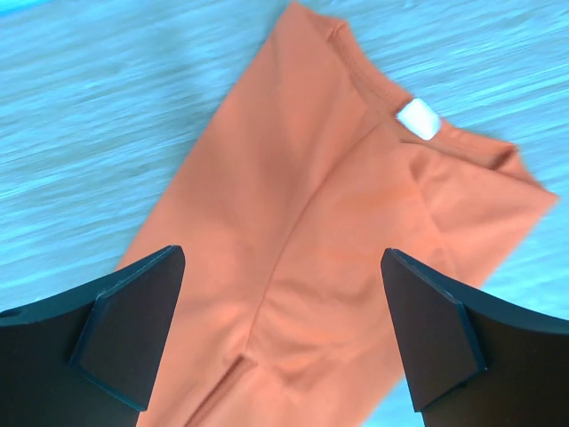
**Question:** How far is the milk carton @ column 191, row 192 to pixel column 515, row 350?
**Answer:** This image doesn't seem to have a milk carton in it.

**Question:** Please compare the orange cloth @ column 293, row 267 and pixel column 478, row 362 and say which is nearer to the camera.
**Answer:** Pixel column 478, row 362.

